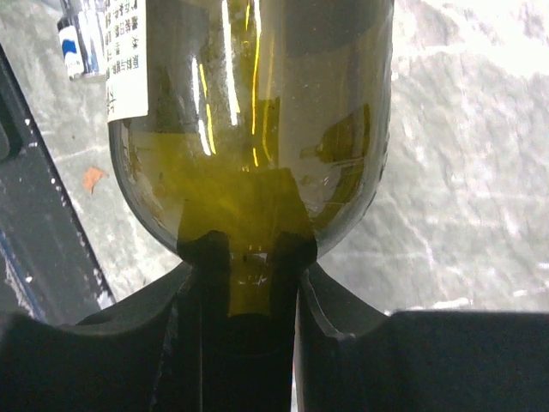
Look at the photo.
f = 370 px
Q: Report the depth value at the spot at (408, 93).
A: 17.9 centimetres
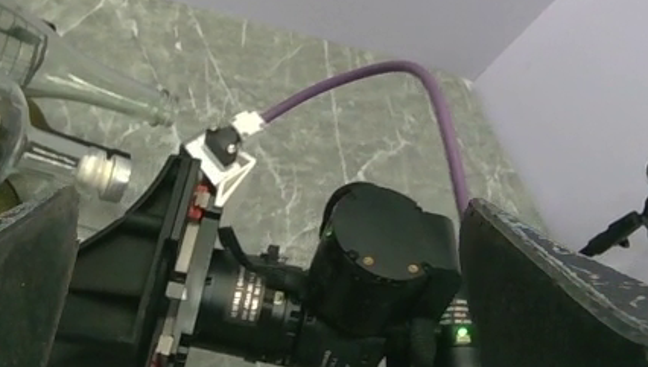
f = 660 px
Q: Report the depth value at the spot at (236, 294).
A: 35.5 centimetres
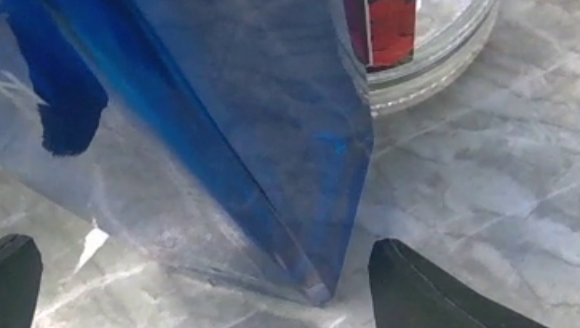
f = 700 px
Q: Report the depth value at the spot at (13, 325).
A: 13.0 centimetres
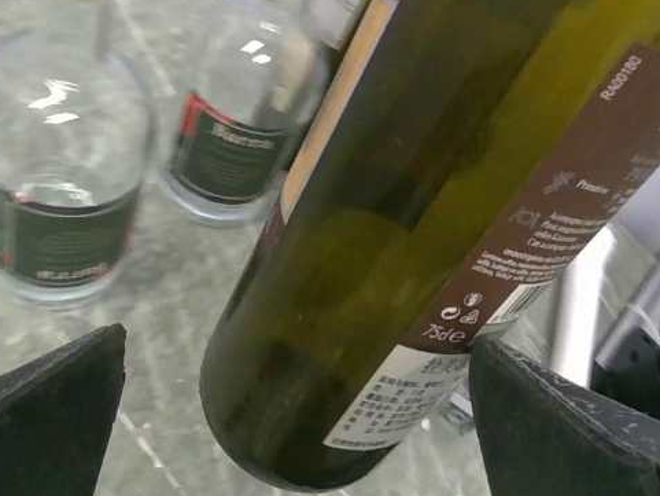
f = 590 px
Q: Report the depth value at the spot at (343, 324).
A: 14.5 centimetres
